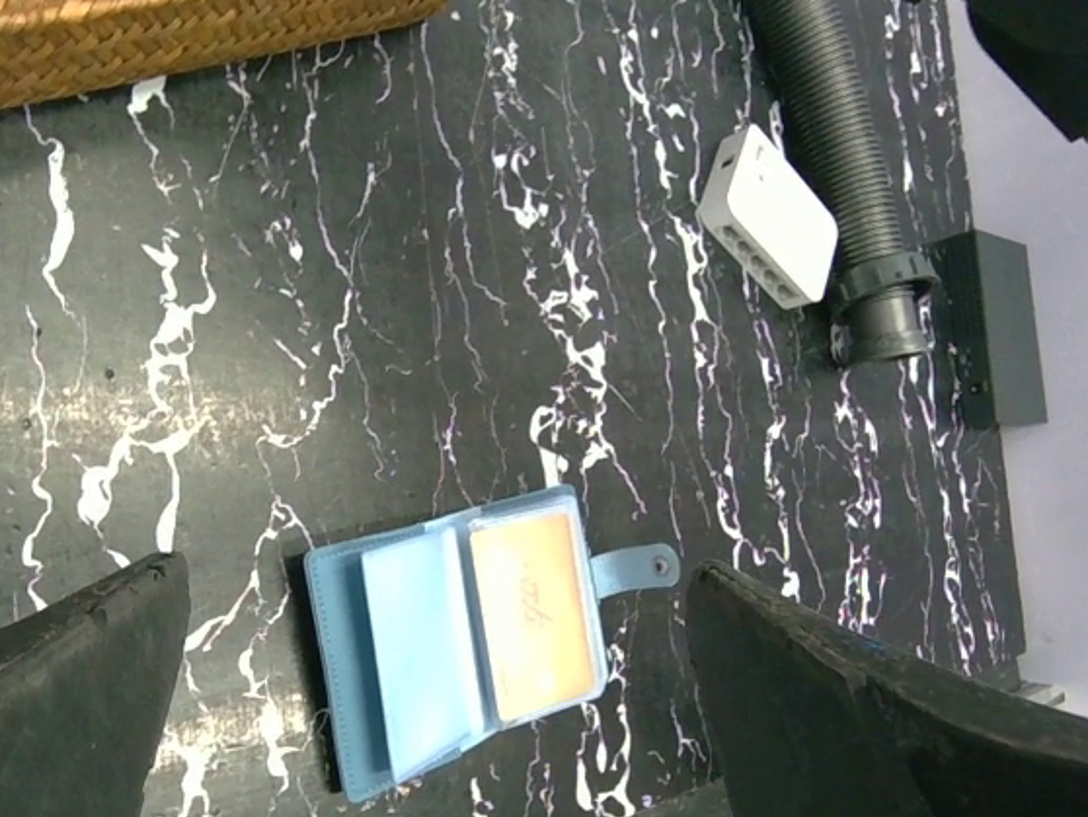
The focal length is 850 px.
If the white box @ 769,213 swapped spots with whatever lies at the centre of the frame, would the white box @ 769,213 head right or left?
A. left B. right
A.
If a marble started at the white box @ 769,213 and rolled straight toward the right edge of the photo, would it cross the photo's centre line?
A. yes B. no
B.
